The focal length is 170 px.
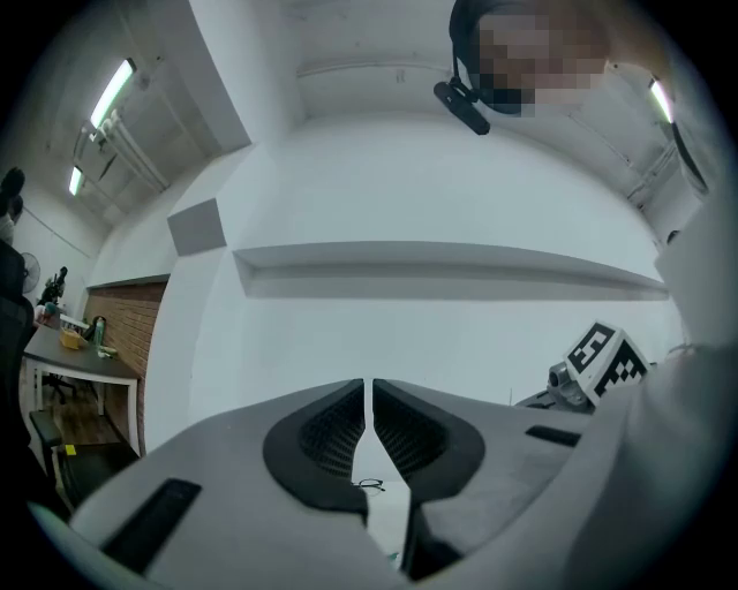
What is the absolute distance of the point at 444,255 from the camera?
62.8 cm

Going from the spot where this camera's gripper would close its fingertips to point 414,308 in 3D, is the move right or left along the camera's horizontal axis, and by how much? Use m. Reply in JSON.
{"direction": "right", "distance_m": 0.169}

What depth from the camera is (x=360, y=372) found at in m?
0.571

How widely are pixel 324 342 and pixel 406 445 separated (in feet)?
1.911

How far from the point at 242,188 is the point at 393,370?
1.004 m

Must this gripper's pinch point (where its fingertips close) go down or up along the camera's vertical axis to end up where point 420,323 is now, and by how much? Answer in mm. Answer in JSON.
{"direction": "down", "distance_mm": 48}

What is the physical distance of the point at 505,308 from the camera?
0.615m

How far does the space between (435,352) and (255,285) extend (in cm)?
81.4

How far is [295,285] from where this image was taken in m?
0.714

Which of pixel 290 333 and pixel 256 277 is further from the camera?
pixel 256 277

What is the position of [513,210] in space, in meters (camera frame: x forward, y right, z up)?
(0.612, 0.667, 0.391)

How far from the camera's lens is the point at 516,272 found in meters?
0.672

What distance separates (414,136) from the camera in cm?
91.1

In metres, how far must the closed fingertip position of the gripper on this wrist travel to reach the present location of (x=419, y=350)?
0.525

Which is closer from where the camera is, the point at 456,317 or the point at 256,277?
the point at 456,317

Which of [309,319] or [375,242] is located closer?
[375,242]

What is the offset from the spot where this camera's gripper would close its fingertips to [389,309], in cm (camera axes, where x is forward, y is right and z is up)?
(54.0, 7.3, 0.1)

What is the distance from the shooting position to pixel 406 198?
0.647m

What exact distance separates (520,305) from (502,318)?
12.8cm

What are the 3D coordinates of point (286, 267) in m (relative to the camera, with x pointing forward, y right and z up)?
(0.747, -0.368, 0.126)

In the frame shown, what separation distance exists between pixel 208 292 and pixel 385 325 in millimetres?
679

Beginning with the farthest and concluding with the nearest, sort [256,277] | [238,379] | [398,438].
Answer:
[256,277], [238,379], [398,438]

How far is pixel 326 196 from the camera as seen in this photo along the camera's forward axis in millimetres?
683

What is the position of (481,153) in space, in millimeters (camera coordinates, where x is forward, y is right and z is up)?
(820, 734, 917)

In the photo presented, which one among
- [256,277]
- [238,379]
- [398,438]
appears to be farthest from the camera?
[256,277]

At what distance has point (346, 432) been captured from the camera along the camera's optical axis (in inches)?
3.20

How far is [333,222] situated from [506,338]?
0.805 metres
